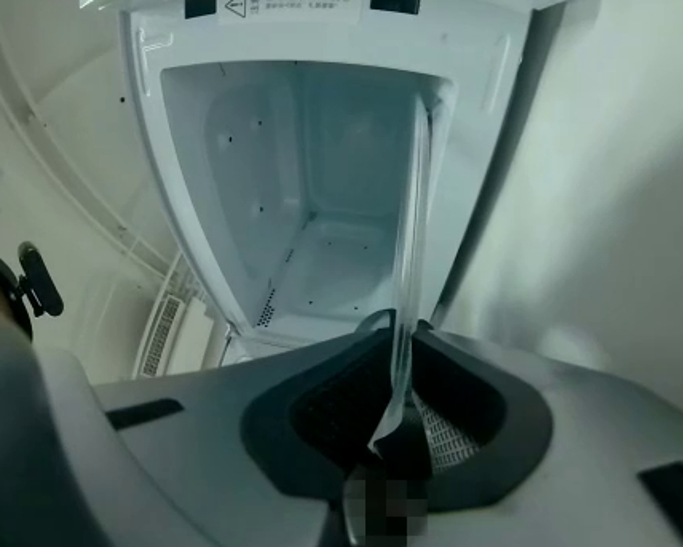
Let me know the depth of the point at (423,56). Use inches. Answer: 3.0 in.
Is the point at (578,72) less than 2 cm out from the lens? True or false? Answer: False.
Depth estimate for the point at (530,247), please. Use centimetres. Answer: 10.2 cm.
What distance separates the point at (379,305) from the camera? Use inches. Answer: 13.4 in.
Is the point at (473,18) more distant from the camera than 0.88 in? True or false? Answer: True.
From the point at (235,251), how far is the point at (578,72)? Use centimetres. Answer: 29.4 cm.
